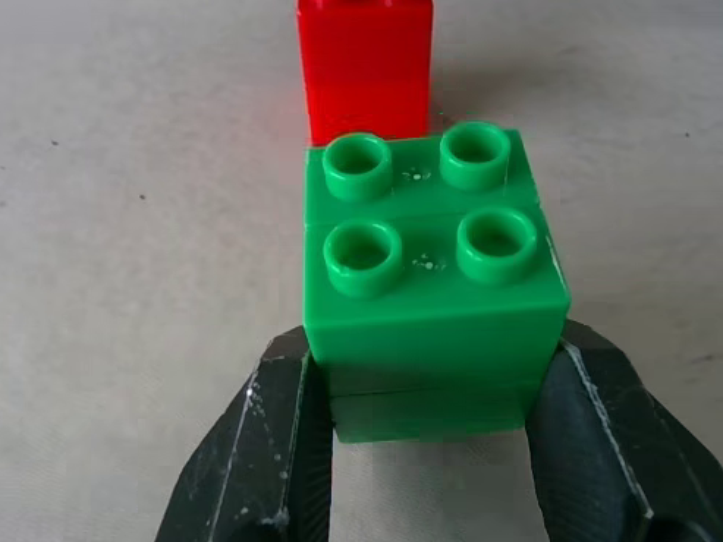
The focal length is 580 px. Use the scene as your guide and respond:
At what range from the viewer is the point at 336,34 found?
5.25 inches

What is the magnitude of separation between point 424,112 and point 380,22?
0.026 m

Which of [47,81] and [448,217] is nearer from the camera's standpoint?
[448,217]

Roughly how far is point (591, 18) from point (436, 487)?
0.167m

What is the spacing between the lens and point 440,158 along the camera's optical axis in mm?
85

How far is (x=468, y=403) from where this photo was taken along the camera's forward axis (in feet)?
0.296

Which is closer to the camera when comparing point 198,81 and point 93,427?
point 93,427

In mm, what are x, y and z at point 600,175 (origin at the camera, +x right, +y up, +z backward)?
(59, 24, -143)

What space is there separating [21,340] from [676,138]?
16.4 centimetres

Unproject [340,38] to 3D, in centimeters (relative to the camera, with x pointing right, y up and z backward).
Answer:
(-0.5, 5.3, -13.4)

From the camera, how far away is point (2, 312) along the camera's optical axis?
0.413 ft

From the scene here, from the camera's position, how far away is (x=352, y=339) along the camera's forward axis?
76mm

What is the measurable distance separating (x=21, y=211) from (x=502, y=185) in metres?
0.123

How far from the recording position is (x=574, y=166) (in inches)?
5.74

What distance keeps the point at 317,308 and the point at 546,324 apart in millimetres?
30

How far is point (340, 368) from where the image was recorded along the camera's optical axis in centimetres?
8.3

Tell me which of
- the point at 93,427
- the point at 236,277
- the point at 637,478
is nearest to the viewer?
the point at 637,478

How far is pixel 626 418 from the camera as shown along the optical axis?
65 millimetres

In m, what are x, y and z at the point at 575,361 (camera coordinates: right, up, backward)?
(0.029, -0.012, -0.076)

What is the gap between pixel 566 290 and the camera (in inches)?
2.84

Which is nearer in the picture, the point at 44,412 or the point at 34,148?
the point at 44,412

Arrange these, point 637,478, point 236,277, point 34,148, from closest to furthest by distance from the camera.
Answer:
point 637,478 → point 236,277 → point 34,148
